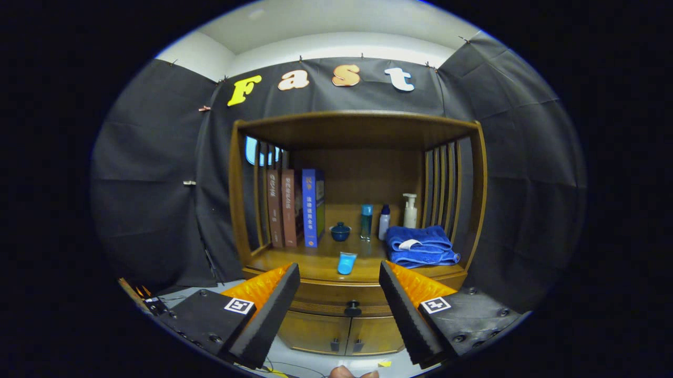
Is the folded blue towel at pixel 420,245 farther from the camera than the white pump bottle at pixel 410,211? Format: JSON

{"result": false}

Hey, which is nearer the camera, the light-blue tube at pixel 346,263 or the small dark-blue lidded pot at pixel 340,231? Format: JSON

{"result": "light-blue tube"}

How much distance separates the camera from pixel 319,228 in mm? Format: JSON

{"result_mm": 565}

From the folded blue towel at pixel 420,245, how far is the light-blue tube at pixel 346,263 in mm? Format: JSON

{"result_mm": 184}

